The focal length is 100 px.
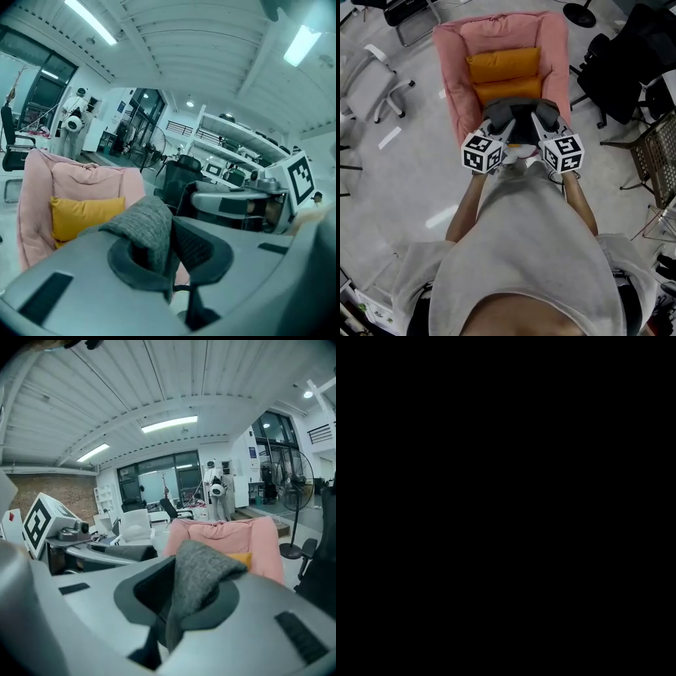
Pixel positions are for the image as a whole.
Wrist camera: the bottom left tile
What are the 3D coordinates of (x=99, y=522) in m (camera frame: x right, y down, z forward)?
(-2.847, 0.585, 3.768)

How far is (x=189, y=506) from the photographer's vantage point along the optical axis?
3.603 metres

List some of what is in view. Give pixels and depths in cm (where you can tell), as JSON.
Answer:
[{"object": "standing fan", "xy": [296, 504]}, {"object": "pink seat", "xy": [227, 534], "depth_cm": 48.8}]

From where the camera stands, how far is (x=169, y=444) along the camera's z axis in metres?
3.308

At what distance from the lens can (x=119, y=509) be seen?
4158 mm

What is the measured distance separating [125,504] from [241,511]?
343.8cm

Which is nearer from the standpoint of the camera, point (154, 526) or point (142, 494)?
point (154, 526)

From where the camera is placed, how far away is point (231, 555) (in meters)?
0.418

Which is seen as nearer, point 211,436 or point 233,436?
point 233,436

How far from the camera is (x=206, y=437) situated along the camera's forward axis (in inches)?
117.29

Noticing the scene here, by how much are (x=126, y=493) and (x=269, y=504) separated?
5.606 metres

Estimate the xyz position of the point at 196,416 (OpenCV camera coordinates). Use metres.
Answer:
(0.524, -1.847, 1.514)

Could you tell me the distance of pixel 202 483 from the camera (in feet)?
11.916

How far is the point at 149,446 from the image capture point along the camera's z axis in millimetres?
3393

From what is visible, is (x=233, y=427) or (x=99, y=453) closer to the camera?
(x=233, y=427)

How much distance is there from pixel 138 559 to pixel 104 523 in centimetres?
455.0

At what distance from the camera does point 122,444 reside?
2.836 m

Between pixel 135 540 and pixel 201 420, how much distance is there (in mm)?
3259
